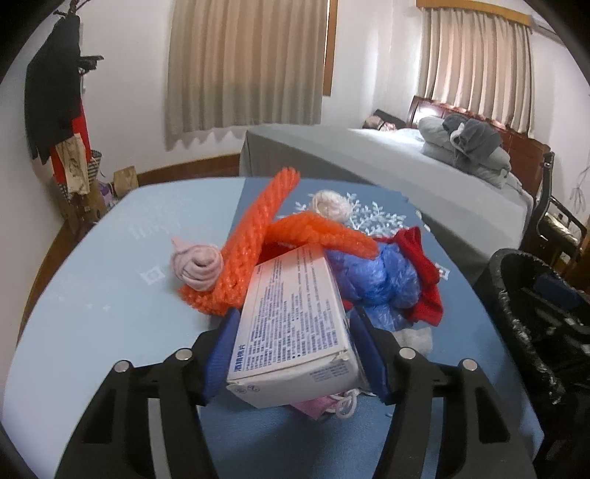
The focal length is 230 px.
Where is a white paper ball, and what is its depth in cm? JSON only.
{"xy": [332, 205], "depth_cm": 28.9}
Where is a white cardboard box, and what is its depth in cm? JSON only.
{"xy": [295, 324], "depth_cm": 9.8}
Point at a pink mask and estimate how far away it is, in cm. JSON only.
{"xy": [313, 405], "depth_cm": 11.5}
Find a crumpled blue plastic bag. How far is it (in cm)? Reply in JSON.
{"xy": [380, 280], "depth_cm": 18.4}
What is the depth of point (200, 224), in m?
0.295
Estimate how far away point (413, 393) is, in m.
0.052
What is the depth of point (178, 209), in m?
0.327
